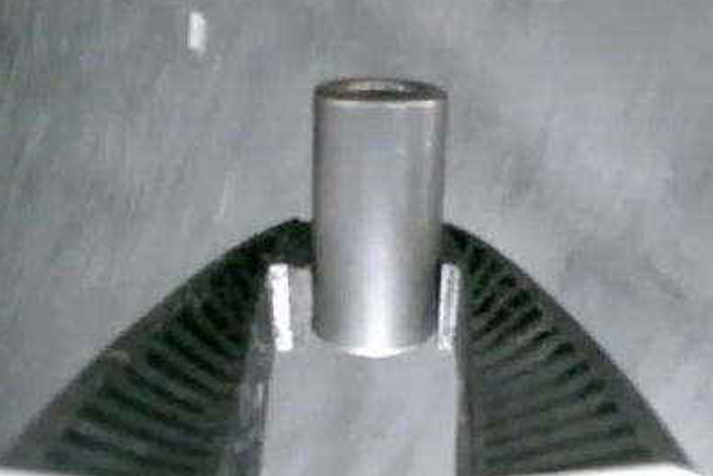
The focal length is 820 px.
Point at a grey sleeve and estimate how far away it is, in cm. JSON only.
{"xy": [379, 177], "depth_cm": 12.0}
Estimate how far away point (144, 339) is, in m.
0.102
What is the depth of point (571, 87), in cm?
23.2
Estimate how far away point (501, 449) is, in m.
0.087
